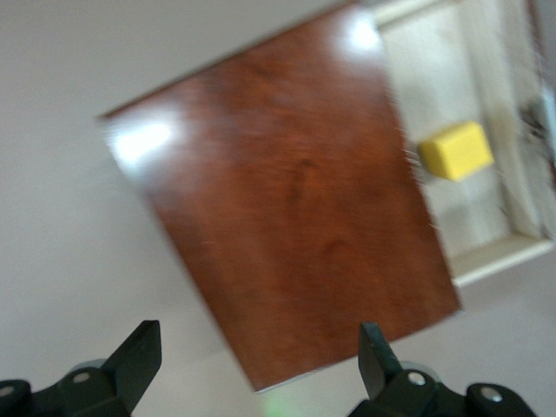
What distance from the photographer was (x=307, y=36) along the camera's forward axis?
29.6cm

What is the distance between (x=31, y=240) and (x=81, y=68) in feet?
0.971

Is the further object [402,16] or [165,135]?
[402,16]

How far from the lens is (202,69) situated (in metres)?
0.302

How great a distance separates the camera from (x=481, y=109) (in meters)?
0.415

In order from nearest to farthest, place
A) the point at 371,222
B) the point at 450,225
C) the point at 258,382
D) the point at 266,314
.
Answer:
the point at 371,222, the point at 266,314, the point at 258,382, the point at 450,225

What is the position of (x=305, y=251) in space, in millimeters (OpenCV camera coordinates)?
(25, 41, 349)

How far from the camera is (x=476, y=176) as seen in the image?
0.439m

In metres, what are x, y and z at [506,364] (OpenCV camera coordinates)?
(0.438, 0.296, 0.649)

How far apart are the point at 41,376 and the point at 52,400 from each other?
70.2 centimetres

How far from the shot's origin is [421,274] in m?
0.362

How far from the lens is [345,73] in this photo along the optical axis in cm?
30.5

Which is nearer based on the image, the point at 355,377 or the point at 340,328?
the point at 340,328

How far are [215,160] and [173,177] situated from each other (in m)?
0.044

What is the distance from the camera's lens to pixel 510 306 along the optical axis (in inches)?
24.19

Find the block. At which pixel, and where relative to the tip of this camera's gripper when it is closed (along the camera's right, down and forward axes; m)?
[456,151], offset (0.209, -0.131, 0.214)

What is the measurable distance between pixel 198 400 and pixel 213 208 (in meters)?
0.502

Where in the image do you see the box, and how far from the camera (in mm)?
[287, 218], 339 mm

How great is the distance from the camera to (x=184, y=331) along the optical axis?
613mm
